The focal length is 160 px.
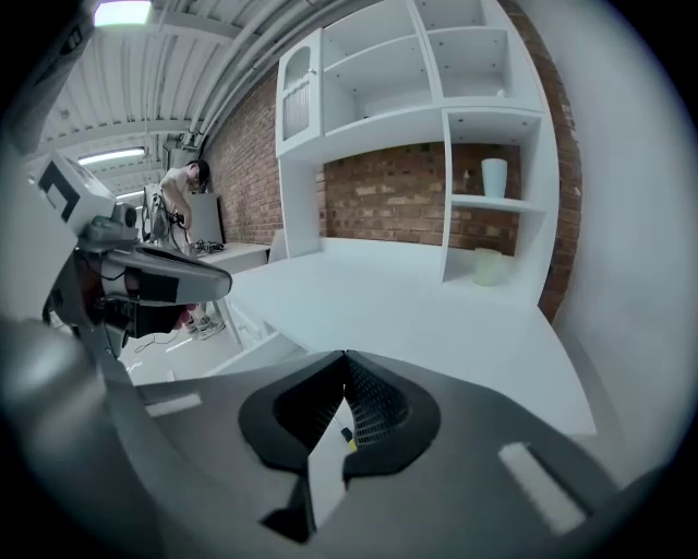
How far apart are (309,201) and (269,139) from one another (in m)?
0.864

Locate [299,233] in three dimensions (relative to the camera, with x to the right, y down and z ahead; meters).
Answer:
(-0.274, -0.225, 0.845)

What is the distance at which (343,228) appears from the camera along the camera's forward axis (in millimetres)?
953

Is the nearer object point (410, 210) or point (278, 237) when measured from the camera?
point (410, 210)

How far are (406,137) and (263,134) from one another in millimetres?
1341

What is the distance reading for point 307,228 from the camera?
881 millimetres

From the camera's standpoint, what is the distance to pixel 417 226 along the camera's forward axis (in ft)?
2.370

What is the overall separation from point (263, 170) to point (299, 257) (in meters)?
1.017

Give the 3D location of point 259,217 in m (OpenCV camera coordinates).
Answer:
(-0.887, -0.556, 1.432)

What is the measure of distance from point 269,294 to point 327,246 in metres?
0.558

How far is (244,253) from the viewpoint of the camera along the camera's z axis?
1150 mm

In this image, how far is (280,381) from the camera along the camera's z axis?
6.1 centimetres

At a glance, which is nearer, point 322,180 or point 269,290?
point 269,290

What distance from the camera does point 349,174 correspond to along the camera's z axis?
0.815 metres

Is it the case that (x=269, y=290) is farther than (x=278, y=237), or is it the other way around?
(x=278, y=237)

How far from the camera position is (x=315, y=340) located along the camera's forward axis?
272mm

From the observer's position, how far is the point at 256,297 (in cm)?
42.5
